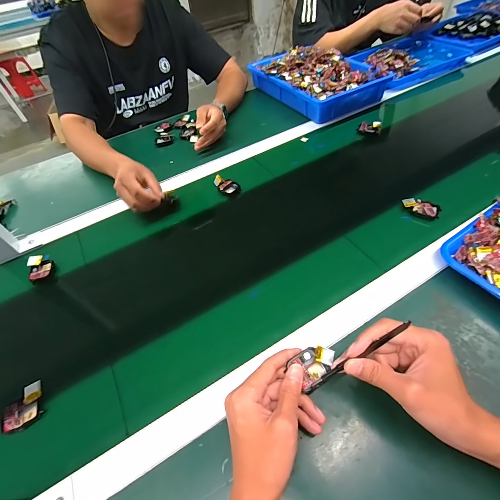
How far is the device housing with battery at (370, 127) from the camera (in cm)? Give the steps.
Edge pixels: (356, 129), (381, 128)
True span ≈ 6.2 cm
Apparent span = √((381 - 356)² + (129 - 128)²) = 25 px
Focal length ≈ 280 px
Distance from the camera = focal length × true span / apparent span = 280 × 6.2 / 25 = 69.4 cm
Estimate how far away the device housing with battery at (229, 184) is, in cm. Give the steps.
Edge pixels: (213, 181), (240, 192)
True span ≈ 6.1 cm
Apparent span = √((240 - 213)² + (192 - 181)²) = 29 px
Distance from the camera = focal length × true span / apparent span = 280 × 6.1 / 29 = 58.9 cm
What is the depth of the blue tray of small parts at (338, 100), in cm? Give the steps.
Edge pixels: (248, 65), (392, 79)
True span ≈ 42.2 cm
Apparent span = √((392 - 248)² + (79 - 65)²) = 145 px
Distance from the camera = focal length × true span / apparent span = 280 × 42.2 / 145 = 81.5 cm
